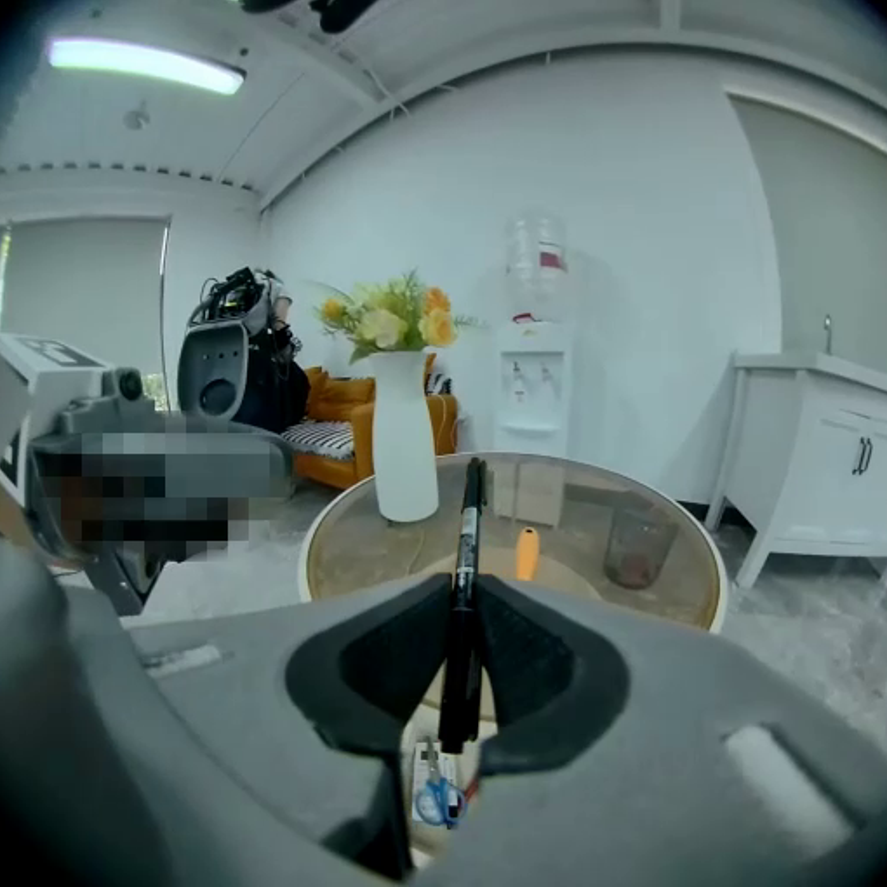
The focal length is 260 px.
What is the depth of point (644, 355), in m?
1.027
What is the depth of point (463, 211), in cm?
121.2
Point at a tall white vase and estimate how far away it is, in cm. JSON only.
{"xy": [400, 425], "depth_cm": 34.6}
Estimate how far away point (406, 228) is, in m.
1.395
